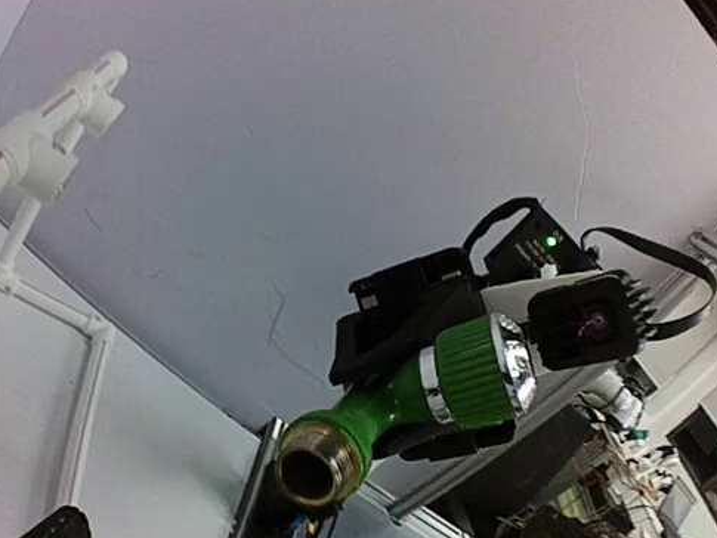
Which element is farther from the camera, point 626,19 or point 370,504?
point 370,504

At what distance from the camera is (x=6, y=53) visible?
61.9 centimetres

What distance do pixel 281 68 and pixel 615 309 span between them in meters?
0.57

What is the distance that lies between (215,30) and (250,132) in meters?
0.15

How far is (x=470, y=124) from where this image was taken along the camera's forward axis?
64.5 cm

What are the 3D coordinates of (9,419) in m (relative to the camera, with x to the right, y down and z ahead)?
(-0.420, 0.182, 0.489)

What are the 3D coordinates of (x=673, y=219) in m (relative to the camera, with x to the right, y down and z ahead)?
(0.487, -0.078, 0.674)

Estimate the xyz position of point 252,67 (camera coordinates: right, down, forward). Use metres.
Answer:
(-0.139, -0.273, 0.631)

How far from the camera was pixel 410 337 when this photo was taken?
18.6 cm

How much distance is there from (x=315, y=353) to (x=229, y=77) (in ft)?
1.43

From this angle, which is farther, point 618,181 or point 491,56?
point 618,181

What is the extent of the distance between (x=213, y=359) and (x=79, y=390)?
24.2cm

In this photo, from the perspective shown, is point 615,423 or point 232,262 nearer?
point 232,262

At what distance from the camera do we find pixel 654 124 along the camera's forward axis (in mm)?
625

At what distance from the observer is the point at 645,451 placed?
2638mm

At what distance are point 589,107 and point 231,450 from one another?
739 millimetres

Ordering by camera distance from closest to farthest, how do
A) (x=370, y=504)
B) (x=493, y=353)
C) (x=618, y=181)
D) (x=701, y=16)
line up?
(x=493, y=353), (x=618, y=181), (x=370, y=504), (x=701, y=16)

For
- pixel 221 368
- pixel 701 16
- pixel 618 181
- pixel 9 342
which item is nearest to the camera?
pixel 9 342

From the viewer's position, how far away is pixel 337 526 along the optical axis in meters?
0.77

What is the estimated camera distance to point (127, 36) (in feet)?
2.02

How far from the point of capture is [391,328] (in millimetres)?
230

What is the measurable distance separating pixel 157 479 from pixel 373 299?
1.693ft

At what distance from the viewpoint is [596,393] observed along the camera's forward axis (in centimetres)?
203.3
